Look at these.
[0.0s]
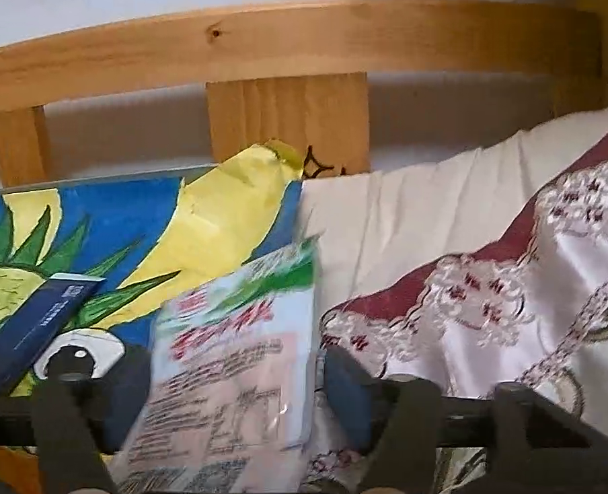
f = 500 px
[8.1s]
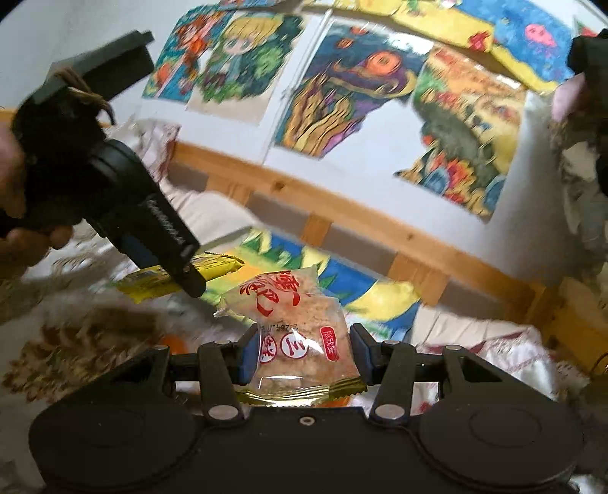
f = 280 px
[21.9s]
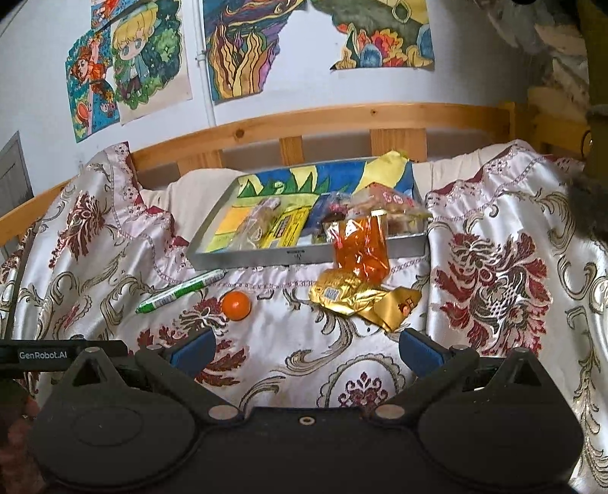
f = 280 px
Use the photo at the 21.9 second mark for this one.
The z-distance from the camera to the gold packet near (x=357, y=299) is 27.2 centimeters.
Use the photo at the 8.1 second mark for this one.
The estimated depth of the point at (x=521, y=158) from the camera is 46.7 centimeters.
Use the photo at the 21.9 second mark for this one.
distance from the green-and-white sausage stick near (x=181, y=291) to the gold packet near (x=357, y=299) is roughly 24.3 centimeters
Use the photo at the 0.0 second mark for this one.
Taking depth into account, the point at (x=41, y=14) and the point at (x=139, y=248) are 25.3 centimeters apart.
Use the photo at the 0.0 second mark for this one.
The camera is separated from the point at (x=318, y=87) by 34.9 centimeters.
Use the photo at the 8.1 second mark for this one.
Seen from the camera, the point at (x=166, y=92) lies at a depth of 68.6 centimeters.
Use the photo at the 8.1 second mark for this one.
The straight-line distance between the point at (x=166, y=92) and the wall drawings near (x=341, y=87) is 54.4 centimeters.
